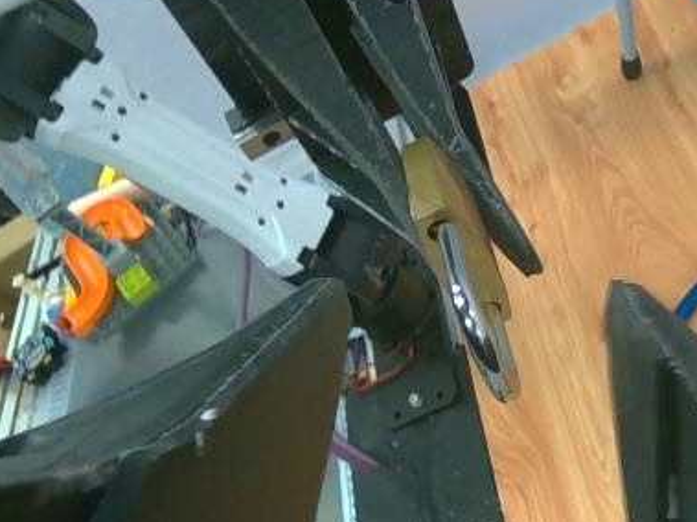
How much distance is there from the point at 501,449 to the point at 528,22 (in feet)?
1.546

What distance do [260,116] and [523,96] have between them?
577 millimetres

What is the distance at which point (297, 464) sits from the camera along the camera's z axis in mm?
121

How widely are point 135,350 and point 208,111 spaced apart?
0.270m

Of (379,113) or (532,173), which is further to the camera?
(532,173)

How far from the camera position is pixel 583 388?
1.876 feet

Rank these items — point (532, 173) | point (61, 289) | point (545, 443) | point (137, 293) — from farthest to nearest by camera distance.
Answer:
point (61, 289), point (137, 293), point (532, 173), point (545, 443)

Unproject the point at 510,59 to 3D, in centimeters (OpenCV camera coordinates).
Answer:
(18.2, -22.7, 86.3)

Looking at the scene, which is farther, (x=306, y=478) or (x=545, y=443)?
(x=545, y=443)

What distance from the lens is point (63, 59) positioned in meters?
0.530

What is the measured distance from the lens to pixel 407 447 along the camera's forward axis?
63.8cm

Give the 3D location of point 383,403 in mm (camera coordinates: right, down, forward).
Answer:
(32, 117, 671)

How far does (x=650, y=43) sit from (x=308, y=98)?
615 millimetres

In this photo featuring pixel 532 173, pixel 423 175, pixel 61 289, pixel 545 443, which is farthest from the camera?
pixel 61 289

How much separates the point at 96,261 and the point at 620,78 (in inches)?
23.65

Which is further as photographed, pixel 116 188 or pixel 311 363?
pixel 116 188

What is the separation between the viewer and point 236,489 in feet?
0.324

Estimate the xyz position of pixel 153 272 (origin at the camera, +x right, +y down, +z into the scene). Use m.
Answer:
(-0.210, 0.011, 0.939)

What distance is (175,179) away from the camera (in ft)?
1.845

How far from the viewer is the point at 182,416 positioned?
0.090 meters

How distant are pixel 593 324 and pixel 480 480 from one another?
0.144 metres

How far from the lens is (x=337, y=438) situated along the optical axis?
0.667 metres

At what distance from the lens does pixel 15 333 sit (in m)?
1.078
